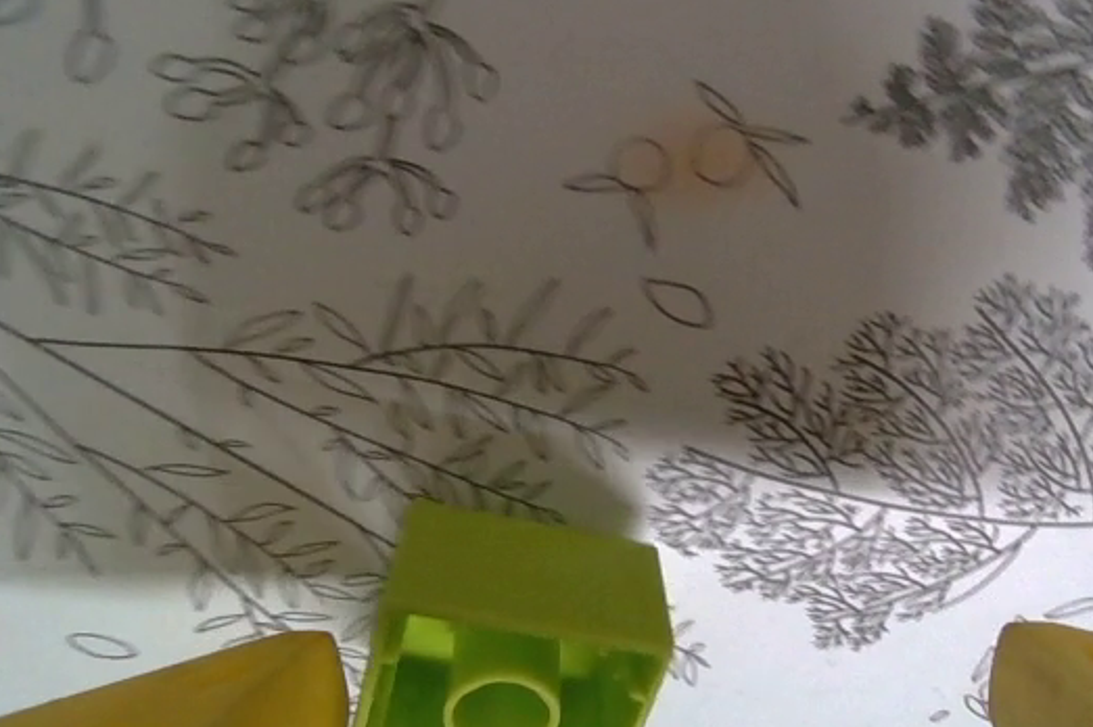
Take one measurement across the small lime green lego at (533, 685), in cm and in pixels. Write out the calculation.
True size ≈ 3.3 cm
Edge pixels: (370, 648), (649, 712)
Size in pixels = √((649 - 370)² + (712 - 648)²) = 286 px
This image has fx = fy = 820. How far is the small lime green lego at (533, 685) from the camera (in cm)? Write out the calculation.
Depth = focal length · true size / size in pixels = 820 · 3.3 / 286 = 9.5 cm
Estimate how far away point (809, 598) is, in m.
0.12
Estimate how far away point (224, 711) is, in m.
0.07
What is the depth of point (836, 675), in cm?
12.4
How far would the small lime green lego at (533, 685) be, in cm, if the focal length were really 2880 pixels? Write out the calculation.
Depth = focal length · true size / size in pixels = 2880 · 3.3 / 286 = 33.2 cm
